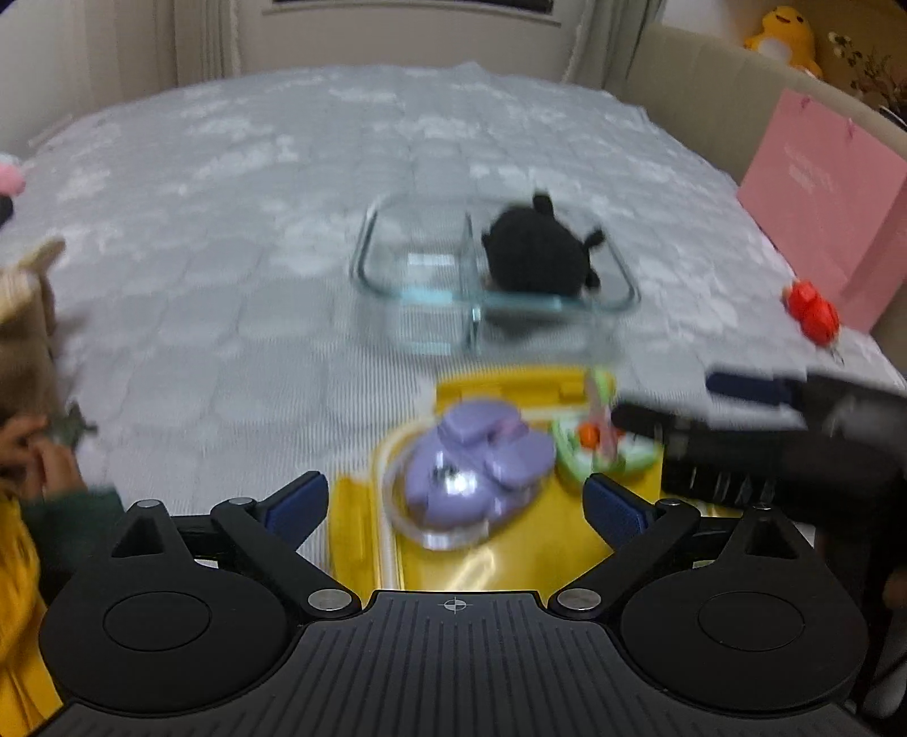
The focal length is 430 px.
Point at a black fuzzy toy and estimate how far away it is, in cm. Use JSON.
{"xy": [536, 255], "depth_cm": 29.0}
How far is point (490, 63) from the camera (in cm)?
166.2
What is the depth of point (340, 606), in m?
0.06
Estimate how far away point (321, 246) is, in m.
0.35
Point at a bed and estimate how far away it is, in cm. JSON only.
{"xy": [227, 227], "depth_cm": 36.6}
